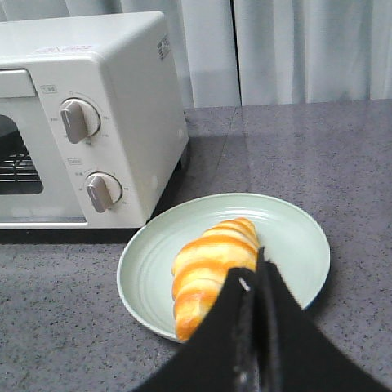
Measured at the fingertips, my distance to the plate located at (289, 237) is 0.30 metres.
